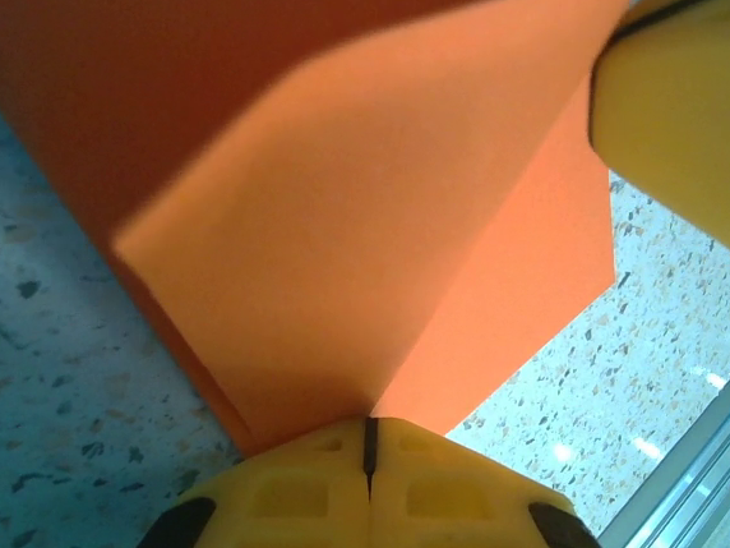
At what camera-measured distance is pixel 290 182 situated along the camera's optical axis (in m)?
0.063

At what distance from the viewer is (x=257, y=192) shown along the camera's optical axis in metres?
0.061

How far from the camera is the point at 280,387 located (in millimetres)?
76

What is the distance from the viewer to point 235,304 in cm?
6.7

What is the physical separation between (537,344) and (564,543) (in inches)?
2.64

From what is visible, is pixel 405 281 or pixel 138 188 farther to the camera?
pixel 405 281

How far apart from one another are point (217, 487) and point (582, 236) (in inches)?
3.65

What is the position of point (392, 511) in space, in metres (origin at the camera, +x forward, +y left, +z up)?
(0.061, -0.003, -0.029)

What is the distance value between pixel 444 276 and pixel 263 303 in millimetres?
35

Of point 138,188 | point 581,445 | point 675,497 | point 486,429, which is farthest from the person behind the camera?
point 675,497

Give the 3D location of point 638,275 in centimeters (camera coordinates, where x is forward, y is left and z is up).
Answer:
(13.7, -7.6, 0.0)

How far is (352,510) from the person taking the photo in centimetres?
6.1

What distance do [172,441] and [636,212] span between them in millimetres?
118

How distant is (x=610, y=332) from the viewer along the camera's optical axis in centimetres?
13.7

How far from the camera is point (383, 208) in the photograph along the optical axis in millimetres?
73

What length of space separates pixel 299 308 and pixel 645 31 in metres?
0.054

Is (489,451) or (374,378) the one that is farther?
(489,451)

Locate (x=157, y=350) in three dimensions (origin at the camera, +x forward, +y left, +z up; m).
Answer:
(0.068, 0.028, -0.010)

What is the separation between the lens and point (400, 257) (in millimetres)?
79

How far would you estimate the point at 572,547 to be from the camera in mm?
54

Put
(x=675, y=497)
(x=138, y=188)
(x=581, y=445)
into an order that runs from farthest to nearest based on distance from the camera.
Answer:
(x=675, y=497) → (x=581, y=445) → (x=138, y=188)

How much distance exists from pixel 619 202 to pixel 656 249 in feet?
0.093

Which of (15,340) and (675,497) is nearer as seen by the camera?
(15,340)
